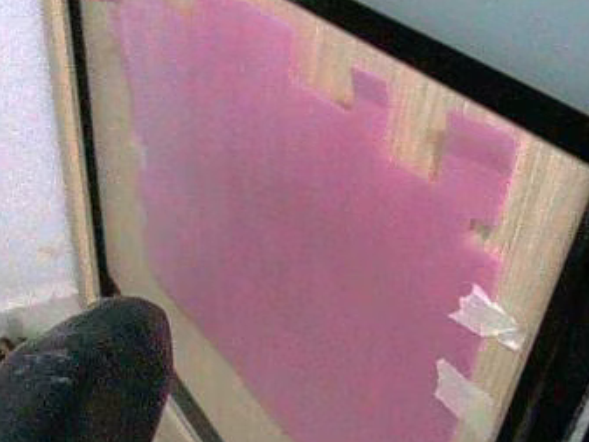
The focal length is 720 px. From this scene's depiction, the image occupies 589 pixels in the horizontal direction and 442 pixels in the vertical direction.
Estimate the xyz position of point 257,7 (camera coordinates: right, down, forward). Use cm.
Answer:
(-2.5, -14.9, 52.2)

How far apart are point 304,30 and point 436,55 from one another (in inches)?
4.60

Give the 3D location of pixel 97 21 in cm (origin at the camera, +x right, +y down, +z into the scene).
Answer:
(-21.1, -21.2, 81.0)

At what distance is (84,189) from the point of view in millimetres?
969

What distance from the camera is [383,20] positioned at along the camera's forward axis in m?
0.421

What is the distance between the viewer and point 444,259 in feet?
1.355

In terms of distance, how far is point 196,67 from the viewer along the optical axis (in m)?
0.621

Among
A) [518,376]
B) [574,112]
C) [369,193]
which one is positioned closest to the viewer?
[574,112]

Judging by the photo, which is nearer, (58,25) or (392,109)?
(392,109)

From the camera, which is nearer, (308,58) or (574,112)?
(574,112)

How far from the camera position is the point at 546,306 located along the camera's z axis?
35.8 centimetres

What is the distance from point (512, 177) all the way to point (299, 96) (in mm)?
189

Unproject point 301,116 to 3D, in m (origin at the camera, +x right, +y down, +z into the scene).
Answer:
(0.006, -0.072, 0.505)

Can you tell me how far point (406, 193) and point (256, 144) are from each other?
173 millimetres

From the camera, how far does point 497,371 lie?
1.312ft

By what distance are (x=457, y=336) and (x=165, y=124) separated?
0.402 metres

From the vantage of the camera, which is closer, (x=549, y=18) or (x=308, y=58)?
(x=549, y=18)

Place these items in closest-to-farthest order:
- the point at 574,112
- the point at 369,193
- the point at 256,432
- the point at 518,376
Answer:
the point at 574,112 < the point at 518,376 < the point at 369,193 < the point at 256,432

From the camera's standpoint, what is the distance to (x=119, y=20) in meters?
0.750

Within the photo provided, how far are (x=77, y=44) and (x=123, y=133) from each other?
12.8 centimetres

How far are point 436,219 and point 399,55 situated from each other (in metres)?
0.096

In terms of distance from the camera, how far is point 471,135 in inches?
14.77

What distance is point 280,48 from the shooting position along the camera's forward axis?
1.664 ft
